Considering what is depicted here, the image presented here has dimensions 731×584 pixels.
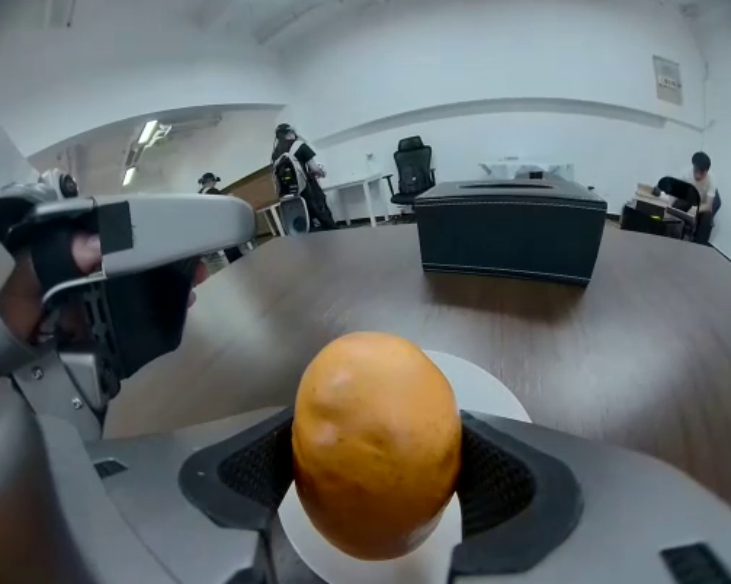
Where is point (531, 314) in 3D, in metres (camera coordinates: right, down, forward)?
(0.164, 0.021, 0.187)

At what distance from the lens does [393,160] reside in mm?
3081

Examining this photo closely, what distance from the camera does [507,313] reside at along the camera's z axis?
0.199m

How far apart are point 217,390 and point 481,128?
354.5cm

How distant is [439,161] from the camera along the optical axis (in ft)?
9.273

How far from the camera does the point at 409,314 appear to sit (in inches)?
9.47

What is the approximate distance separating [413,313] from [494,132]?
3.378 metres

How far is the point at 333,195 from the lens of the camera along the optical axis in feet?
12.320

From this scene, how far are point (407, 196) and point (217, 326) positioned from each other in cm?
290.4

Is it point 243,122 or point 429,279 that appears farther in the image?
point 243,122

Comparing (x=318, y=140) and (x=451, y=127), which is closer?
(x=451, y=127)

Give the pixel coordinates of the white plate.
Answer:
(493, 387)

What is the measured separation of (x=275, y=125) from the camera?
3.439m

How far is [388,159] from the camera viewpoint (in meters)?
3.097

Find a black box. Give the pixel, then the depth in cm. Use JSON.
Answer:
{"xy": [512, 228], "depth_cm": 21.2}

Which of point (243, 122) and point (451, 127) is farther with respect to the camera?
point (243, 122)

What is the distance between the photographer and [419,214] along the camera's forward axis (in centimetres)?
26.4

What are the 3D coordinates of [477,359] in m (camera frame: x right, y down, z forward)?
(0.094, 0.056, 0.168)

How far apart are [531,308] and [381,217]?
12.220 feet
